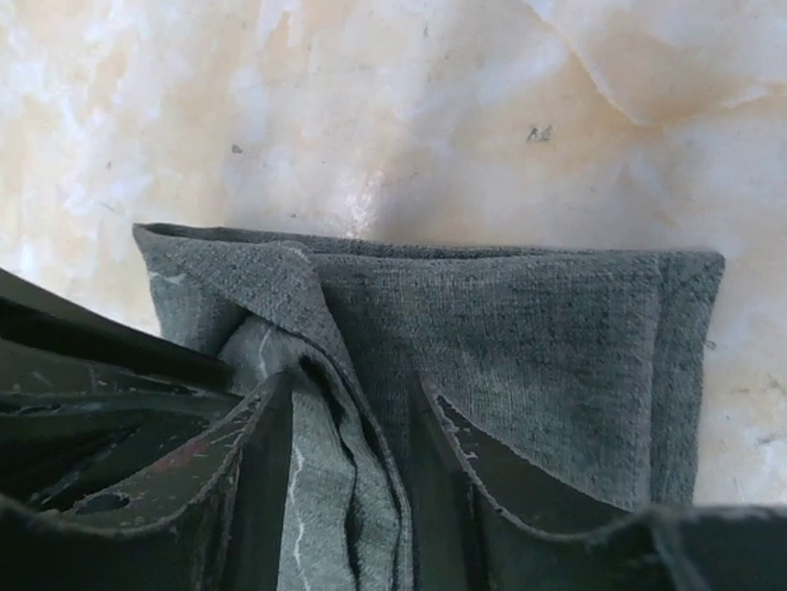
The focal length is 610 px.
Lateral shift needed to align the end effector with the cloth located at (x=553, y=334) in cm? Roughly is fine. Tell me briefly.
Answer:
Probably 5 centimeters to the right.
